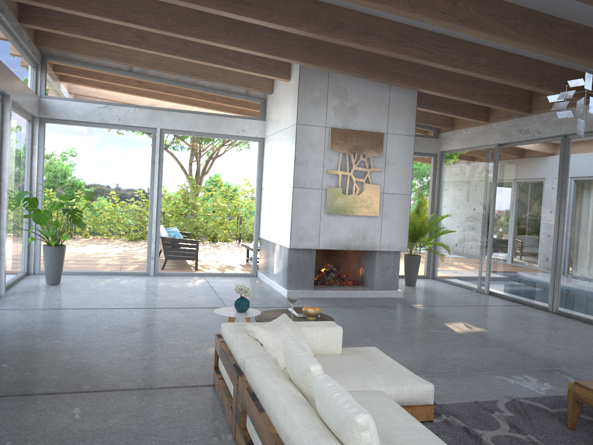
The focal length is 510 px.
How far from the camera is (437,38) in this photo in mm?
6484

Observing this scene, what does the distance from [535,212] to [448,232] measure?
168 centimetres

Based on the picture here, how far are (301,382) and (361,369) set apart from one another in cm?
113

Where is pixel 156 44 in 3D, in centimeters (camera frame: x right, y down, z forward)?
(-209, -265, 765)

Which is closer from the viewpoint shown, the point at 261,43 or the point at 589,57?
the point at 589,57

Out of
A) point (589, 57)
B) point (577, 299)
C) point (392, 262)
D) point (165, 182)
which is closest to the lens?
point (589, 57)

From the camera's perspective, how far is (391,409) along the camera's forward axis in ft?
9.82

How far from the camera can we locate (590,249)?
7.37 meters

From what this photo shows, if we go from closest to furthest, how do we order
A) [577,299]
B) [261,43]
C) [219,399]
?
[219,399], [261,43], [577,299]

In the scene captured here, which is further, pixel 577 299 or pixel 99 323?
pixel 577 299

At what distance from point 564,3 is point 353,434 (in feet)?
16.8

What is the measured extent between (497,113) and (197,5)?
590cm

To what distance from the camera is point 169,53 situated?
7714 mm

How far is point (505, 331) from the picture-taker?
654 cm

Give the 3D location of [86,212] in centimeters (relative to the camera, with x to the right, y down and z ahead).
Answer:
(-370, -17, 906)

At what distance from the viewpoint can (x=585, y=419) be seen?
12.4 feet

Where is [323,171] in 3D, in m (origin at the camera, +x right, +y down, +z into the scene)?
(0.42, -0.79, 8.03)

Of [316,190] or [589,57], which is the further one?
[316,190]

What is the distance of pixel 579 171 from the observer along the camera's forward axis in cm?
761

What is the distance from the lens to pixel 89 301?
691 cm

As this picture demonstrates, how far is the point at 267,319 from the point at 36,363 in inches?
78.6

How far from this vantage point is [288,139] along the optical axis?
8276 millimetres

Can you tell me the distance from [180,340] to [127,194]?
4.70 m
